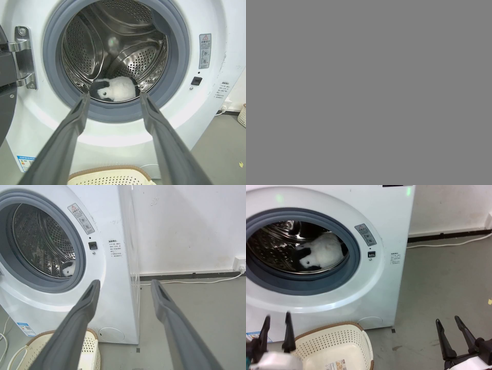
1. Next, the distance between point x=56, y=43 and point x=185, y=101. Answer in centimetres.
35.7
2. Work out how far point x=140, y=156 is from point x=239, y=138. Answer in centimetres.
90.7
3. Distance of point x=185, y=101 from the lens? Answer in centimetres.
35.9
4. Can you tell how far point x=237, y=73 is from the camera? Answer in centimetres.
30.7
